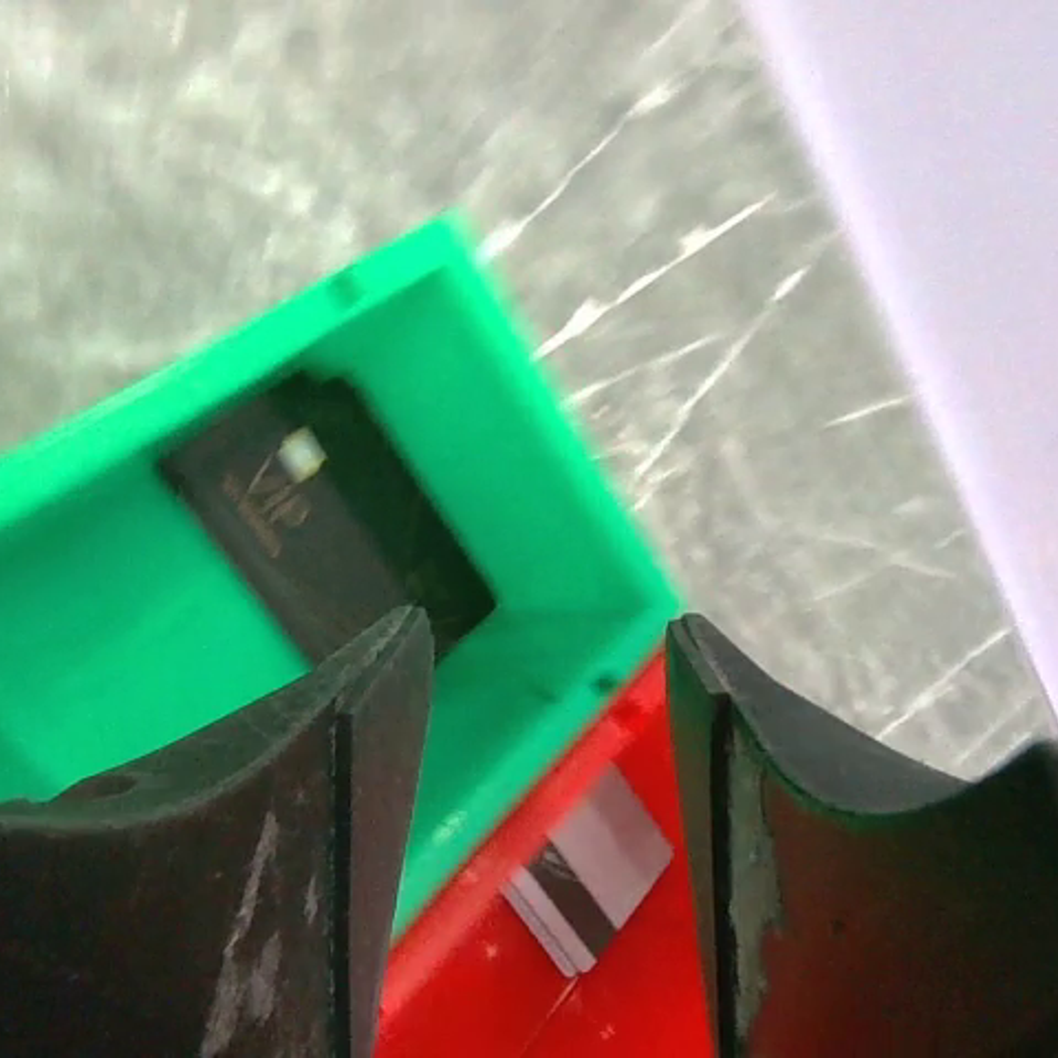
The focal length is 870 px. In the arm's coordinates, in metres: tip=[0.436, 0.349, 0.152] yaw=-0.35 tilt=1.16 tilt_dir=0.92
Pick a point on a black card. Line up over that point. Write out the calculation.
Black card: pixel (322, 519)
Spot straight below the gripper: (323, 644)
Error right in the image ≈ -0.005 m
Error up in the image ≈ 0.035 m
Image right, in the arm's axes = (cos(yaw), sin(yaw)) = (cos(-0.35), sin(-0.35)) = (0.939, -0.343)
Image up, in the arm's axes = (-sin(yaw), cos(yaw)) = (0.343, 0.939)
Move = error right × image right + error up × image up = -0.005 × (0.939, -0.343) + 0.035 × (0.343, 0.939) = (0.007, 0.035) m
Target = tip + move = (0.436, 0.349) + (0.007, 0.035) = (0.443, 0.384) m
Length of the move = √(0.007² + 0.035²) = 0.036 m
Already lined up (within 0.02 m)? 0.036 ≥ 0.02, so no
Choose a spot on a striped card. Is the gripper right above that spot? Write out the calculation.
Striped card: pixel (587, 871)
Spot straight below the gripper: (323, 644)
Error right in the image ≈ 0.095 m
Error up in the image ≈ -0.074 m
Image right, in the arm's axes = (cos(yaw), sin(yaw)) = (cos(-0.35), sin(-0.35)) = (0.939, -0.343)
Image up, in the arm's axes = (-sin(yaw), cos(yaw)) = (0.343, 0.939)
Move = error right × image right + error up × image up = 0.095 × (0.939, -0.343) + (-0.074) × (0.343, 0.939) = (0.064, -0.102) m
Target = tip + move = (0.436, 0.349) + (0.064, -0.102) = (0.500, 0.247) m
Length of the move = √(0.064² + (-0.102)²) = 0.120 m
Lined up (within 0.02 m)? 0.120 ≥ 0.02, so no
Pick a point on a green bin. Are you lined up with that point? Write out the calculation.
Green bin: pixel (521, 441)
Spot straight below the gripper: (323, 644)
Error right in the image ≈ 0.024 m
Error up in the image ≈ 0.049 m
Image right, in the arm's axes = (cos(yaw), sin(yaw)) = (cos(-0.35), sin(-0.35)) = (0.939, -0.343)
Image up, in the arm's axes = (-sin(yaw), cos(yaw)) = (0.343, 0.939)
Move = error right × image right + error up × image up = 0.024 × (0.939, -0.343) + 0.049 × (0.343, 0.939) = (0.039, 0.038) m
Target = tip + move = (0.436, 0.349) + (0.039, 0.038) = (0.475, 0.387) m
Length of the move = √(0.039² + 0.038²) = 0.054 m
Lined up (within 0.02 m)? 0.054 ≥ 0.02, so no
